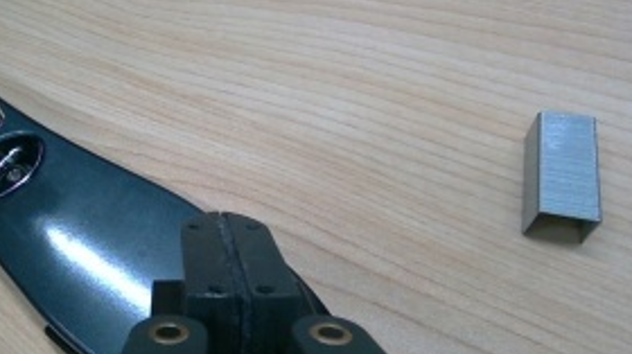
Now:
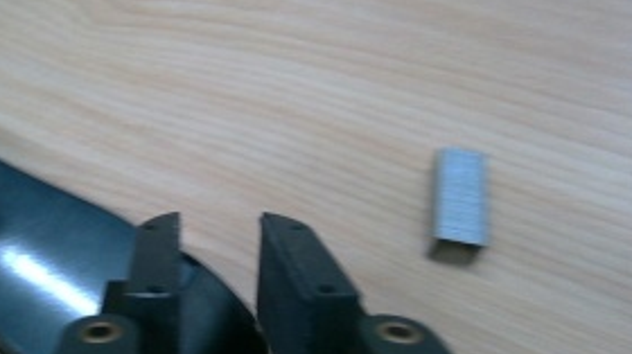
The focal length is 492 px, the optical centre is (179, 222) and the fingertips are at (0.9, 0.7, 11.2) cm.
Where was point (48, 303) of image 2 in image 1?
[103, 288]
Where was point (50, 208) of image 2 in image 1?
[107, 187]
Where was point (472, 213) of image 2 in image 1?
[579, 184]
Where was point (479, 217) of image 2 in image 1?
[587, 189]
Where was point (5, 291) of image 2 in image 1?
[59, 273]
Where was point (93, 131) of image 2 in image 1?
[148, 102]
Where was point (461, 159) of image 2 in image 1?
[564, 124]
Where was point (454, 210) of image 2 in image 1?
[557, 181]
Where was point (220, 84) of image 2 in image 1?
[282, 50]
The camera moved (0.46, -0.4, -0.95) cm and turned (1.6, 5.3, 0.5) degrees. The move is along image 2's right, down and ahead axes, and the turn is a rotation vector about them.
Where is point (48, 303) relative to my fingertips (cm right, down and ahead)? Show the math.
Match in image 1: (103, 288)
Lens distortion: small
With the camera's turn undone = (103, 288) rotated by (-1.6, -5.3, -0.5) degrees = (56, 304)
Parallax in x = 56 - 48 = 8 px, too small to triangulate
Depth by eye ≈ 12.8 cm
Right of the camera = (x - centre x) × depth / focal length = (48 - 179) × 12.8 / 492 = -3.4 cm
Down from the camera = (y - centre y) × depth / focal length = (303 - 222) × 12.8 / 492 = 2.1 cm
From the fingertips = (right, down, depth) - fingertips = (-3.4, 2.1, 12.8) - (0.9, 0.7, 11.2) = (-4.3, 1.4, 1.6) cm
If I closed now, would that point be between the fingertips? no
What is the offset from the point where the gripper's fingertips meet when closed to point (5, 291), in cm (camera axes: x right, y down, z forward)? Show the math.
Match in image 1: (59, 273)
Lens distortion: small
With the camera's turn undone = (59, 273) rotated by (-1.6, -5.3, -0.5) degrees = (10, 290)
Parallax in x = 10 - 5 = 5 px, too small to triangulate
Depth by eye ≈ 13.3 cm
Right of the camera = (x - centre x) × depth / focal length = (5 - 179) × 13.3 / 492 = -4.7 cm
Down from the camera = (y - centre y) × depth / focal length = (291 - 222) × 13.3 / 492 = 1.9 cm
From the fingertips = (right, down, depth) - fingertips = (-4.7, 1.9, 13.3) - (0.9, 0.7, 11.2) = (-5.6, 1.2, 2.1) cm
If I closed now, would that point be between the fingertips? no
